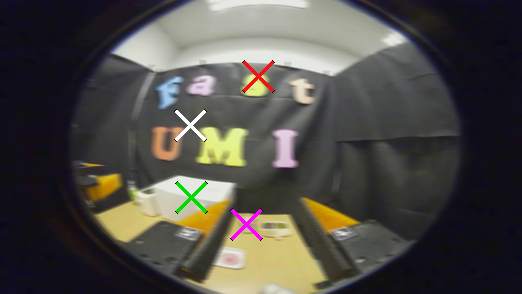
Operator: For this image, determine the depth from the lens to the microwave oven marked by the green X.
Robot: 50.8 cm
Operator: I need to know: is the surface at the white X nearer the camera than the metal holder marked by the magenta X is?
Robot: no
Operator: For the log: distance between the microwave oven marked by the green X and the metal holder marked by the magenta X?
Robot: 33.2 cm
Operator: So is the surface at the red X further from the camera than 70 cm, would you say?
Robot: yes
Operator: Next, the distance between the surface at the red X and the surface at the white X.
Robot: 78.1 cm
